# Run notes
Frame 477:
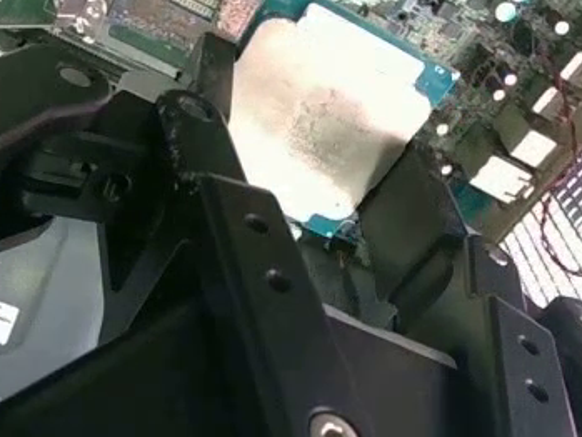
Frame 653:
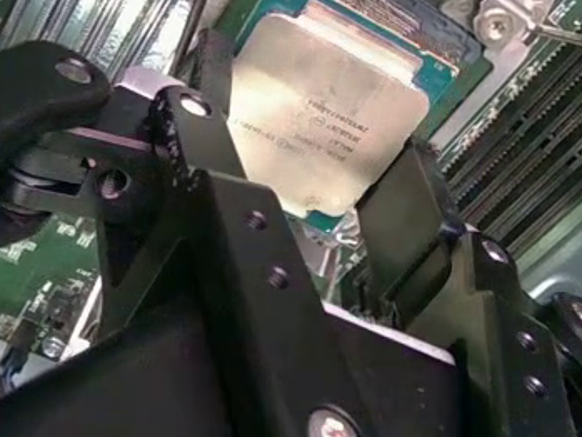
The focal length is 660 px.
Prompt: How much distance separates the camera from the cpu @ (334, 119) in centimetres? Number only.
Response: 14.6

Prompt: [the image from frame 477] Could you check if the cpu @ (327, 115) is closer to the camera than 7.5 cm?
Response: No.

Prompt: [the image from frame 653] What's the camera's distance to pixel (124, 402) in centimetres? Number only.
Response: 6.4

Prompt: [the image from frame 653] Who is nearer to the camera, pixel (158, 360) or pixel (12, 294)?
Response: pixel (158, 360)

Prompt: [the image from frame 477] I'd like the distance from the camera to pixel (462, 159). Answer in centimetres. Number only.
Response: 30.3

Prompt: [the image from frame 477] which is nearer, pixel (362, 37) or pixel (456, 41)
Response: pixel (362, 37)

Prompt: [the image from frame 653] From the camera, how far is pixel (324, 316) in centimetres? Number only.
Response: 7.8

